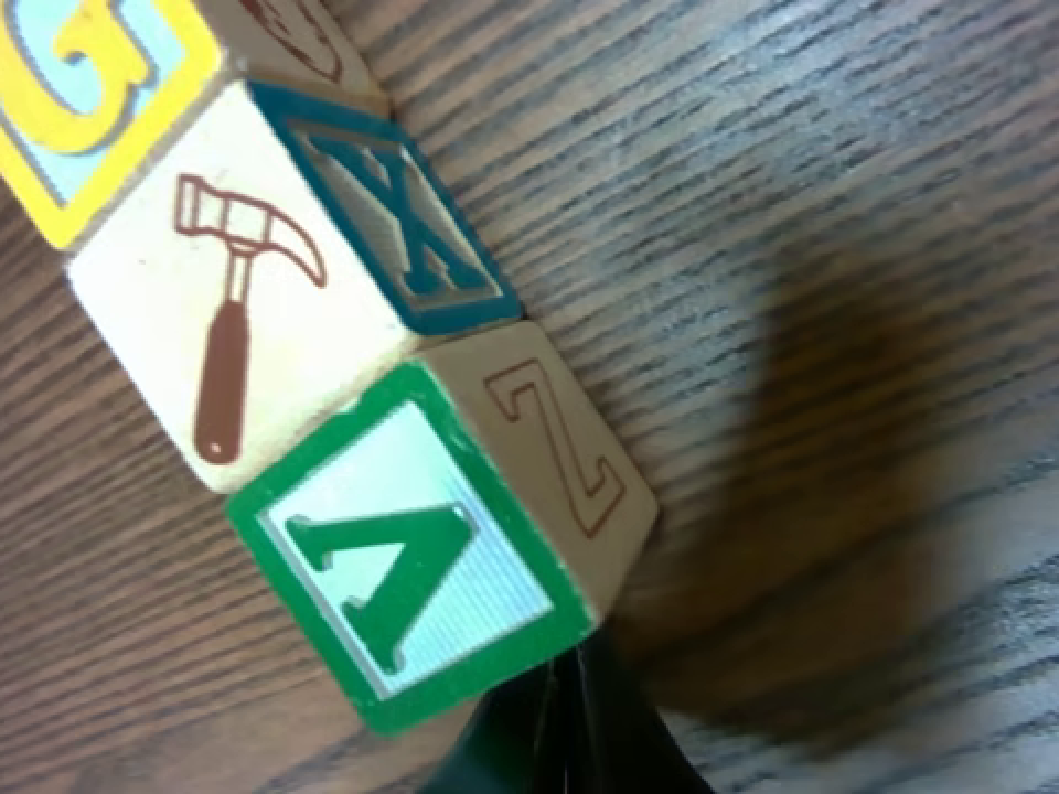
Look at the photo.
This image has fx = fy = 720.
1. For a 90 millimetres opening, is the block located at (x=444, y=526) narrow enough?
yes
